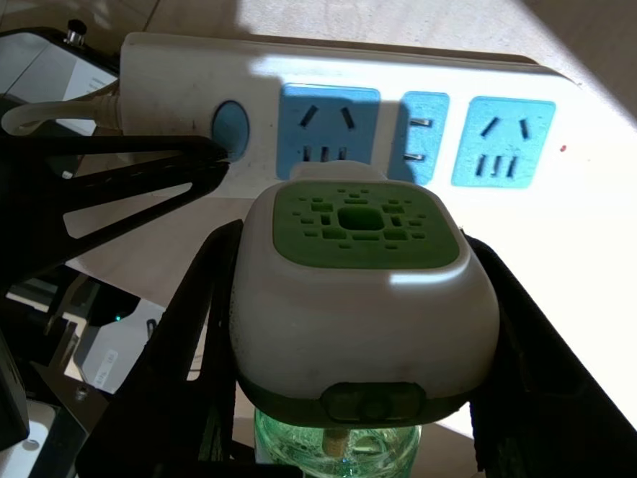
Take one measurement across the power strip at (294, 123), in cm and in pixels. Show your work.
Actual size ≈ 16.2 cm
Edge pixels: (122, 110), (560, 144)
Apparent size = √((560 − 122)² + (144 − 110)²) = 439 px
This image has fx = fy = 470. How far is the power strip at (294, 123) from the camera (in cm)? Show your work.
Distance = focal length × actual size / apparent size = 470 × 16.2 / 439 = 17.3 cm
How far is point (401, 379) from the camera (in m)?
0.080
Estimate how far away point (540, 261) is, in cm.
24.9
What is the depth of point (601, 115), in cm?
21.1
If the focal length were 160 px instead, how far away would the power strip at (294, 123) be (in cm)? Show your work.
Distance = focal length × actual size / apparent size = 160 × 16.2 / 439 = 5.9 cm
